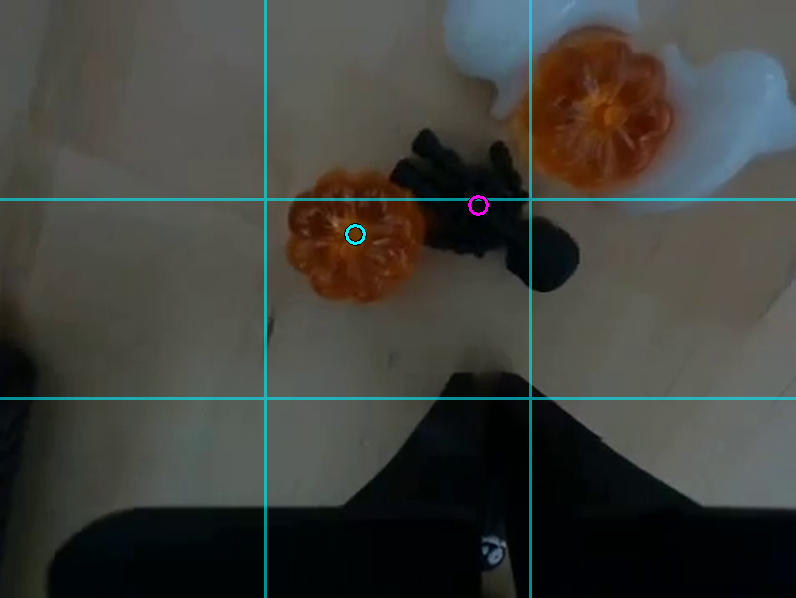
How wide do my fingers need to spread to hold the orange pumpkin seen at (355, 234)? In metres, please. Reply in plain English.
I'd estimate 0.021 meters.
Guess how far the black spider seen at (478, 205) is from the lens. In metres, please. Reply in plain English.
Estimated at 0.083 meters.
